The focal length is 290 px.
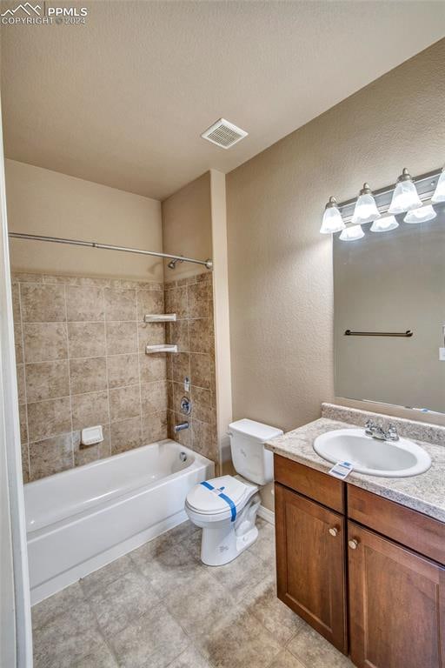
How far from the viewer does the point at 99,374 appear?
2.43 meters

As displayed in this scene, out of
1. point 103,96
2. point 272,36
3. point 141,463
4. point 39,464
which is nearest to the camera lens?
point 272,36

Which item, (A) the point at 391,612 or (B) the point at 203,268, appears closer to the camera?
(A) the point at 391,612

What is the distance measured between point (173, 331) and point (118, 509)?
147 centimetres

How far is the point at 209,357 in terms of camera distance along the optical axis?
233 cm

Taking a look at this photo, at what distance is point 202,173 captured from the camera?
233 cm

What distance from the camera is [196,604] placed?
152 centimetres

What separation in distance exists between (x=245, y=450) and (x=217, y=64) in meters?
2.18

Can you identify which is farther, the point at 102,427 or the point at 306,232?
the point at 102,427

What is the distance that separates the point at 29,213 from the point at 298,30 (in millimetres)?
2018

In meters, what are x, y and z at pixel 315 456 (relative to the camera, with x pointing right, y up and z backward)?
(0.40, -0.52, -1.24)

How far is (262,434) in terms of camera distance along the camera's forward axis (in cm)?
190

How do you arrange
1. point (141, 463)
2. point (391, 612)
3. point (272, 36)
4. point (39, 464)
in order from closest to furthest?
point (391, 612) < point (272, 36) < point (39, 464) < point (141, 463)

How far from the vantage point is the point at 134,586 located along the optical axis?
164cm

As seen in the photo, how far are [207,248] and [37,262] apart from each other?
128 cm

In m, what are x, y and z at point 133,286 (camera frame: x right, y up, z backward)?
(-0.82, 0.44, -2.65)

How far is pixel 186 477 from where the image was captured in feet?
7.13

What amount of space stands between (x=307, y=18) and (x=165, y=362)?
2.47m

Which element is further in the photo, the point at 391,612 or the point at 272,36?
the point at 272,36

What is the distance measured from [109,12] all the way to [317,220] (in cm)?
132

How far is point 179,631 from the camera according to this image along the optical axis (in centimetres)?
138

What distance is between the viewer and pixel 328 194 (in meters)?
1.67

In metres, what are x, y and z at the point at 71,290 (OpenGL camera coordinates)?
(-1.21, 0.34, -2.30)
